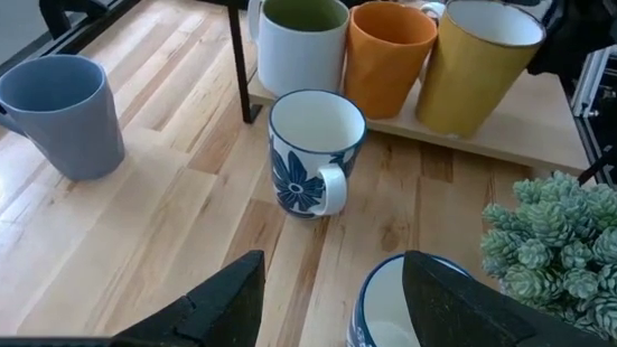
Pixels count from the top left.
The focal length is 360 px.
Q: Teleop check — nudging the hand 0.7 meters forward, would it still be short of the yellow mug at pixel 501,26?
A: No.
Q: Which way is the orange mug at pixel 391,29, left or right of the gripper jaws?
A: Right.
Q: Say whether the arm needs to shift left or right to align with the blue-grey coffee mug at pixel 53,93.
A: Left.
Q: Quick one: depth of the blue-grey coffee mug at pixel 53,93? (Unit: m)
A: 0.359 meters.
Q: Tool tip moves 0.2 meters along its heading. Still short of the orange mug at pixel 391,29 afterwards?
A: Yes.
Q: how much sideways and how much vertical for the gripper to target the yellow mug at pixel 501,26
(Unit: m)
A: Right: 0.174 meters and up: 0.098 meters.
Q: Is moving up or moving down in the wrist cam view what aims the gripper at the orange mug at pixel 391,29?
A: Up.
